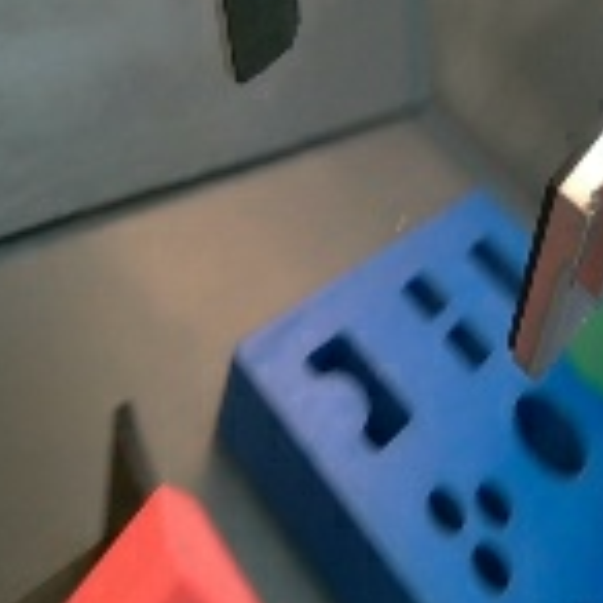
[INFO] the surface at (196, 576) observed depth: 18.4 centimeters.
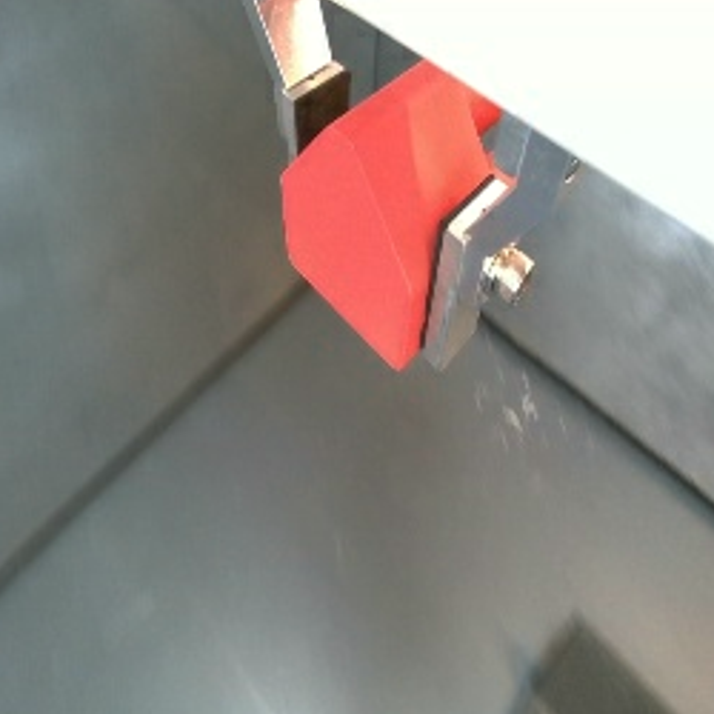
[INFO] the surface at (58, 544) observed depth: 27.0 centimeters.
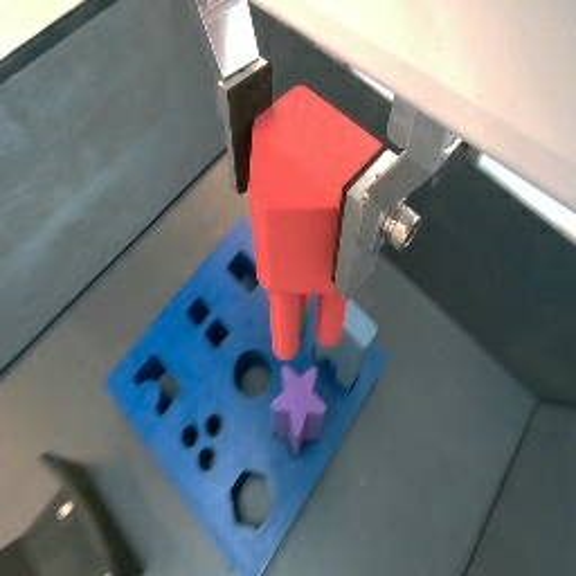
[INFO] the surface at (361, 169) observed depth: 12.1 centimeters.
